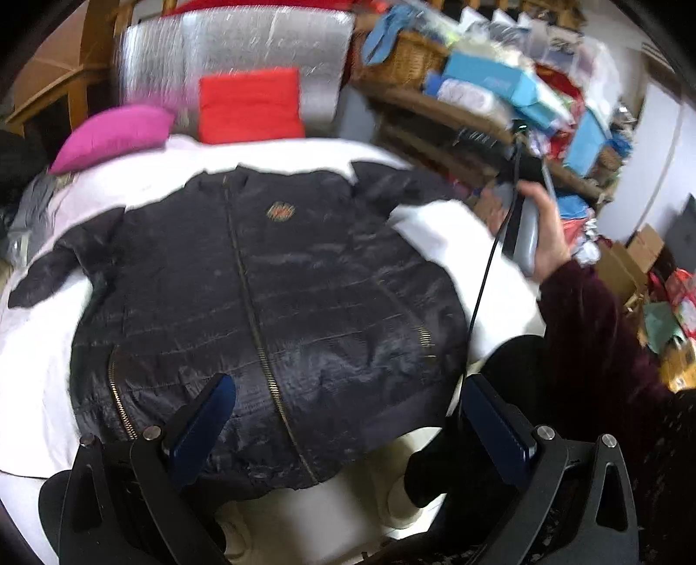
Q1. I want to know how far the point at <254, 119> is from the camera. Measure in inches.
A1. 31 inches

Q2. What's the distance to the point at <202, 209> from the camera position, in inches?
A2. 17 inches

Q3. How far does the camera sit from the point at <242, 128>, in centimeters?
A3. 78 centimeters

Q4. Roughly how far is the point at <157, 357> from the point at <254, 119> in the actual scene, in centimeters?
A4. 95 centimeters

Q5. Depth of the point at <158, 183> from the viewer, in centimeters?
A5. 54 centimeters

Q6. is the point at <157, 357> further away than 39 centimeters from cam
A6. no

